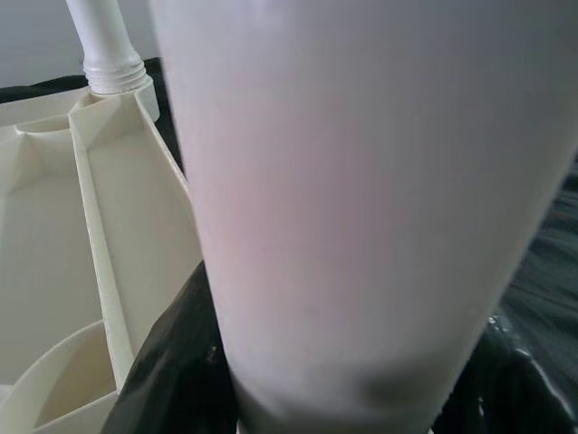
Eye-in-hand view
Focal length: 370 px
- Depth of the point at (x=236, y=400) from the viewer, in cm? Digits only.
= 6.5
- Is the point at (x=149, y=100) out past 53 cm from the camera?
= no
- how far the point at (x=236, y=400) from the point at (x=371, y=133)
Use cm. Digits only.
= 5.2
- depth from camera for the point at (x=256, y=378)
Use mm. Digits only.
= 58
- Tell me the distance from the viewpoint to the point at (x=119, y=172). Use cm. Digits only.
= 23.1
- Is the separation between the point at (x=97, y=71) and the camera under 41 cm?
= yes
